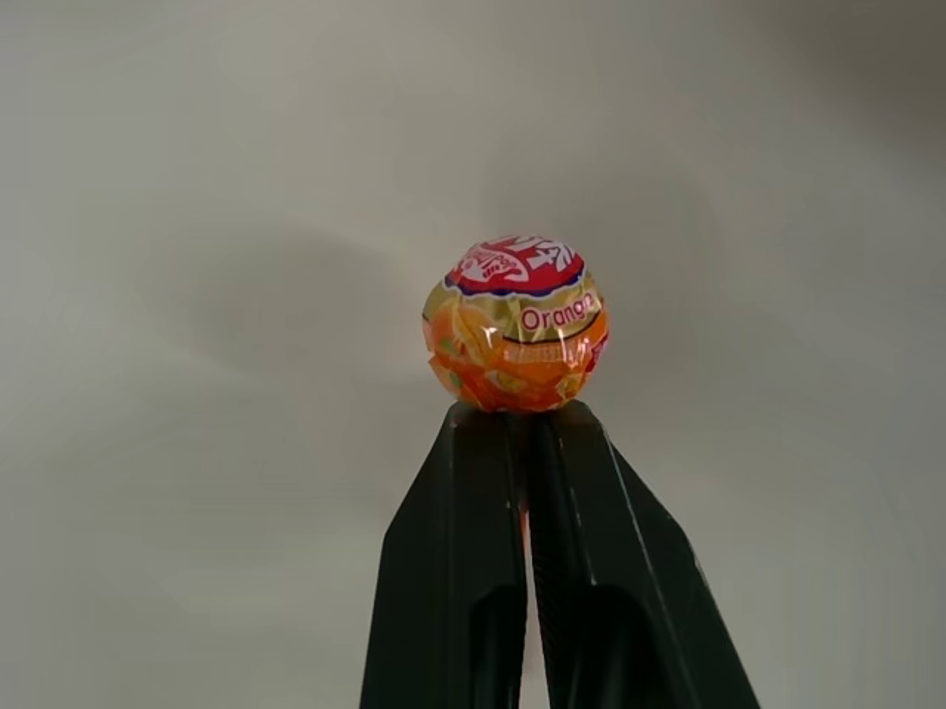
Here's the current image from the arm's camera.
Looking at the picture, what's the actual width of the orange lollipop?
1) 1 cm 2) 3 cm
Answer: 2
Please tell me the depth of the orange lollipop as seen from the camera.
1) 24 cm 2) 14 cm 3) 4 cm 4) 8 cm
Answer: 4
